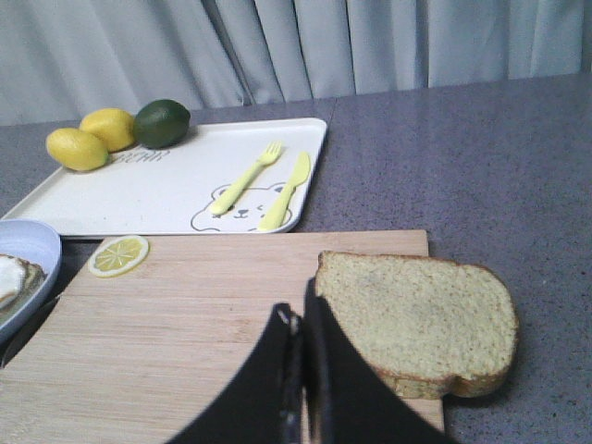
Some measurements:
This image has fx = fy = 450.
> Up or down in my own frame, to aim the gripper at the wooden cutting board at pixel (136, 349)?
down
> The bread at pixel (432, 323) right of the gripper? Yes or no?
yes
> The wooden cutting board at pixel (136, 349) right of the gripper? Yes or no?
no
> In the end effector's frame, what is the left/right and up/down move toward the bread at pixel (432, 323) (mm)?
right by 90 millimeters; down by 108 millimeters
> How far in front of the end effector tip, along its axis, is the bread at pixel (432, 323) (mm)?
approximately 166 millimeters
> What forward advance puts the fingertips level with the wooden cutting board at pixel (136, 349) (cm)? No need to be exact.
approximately 20 centimeters
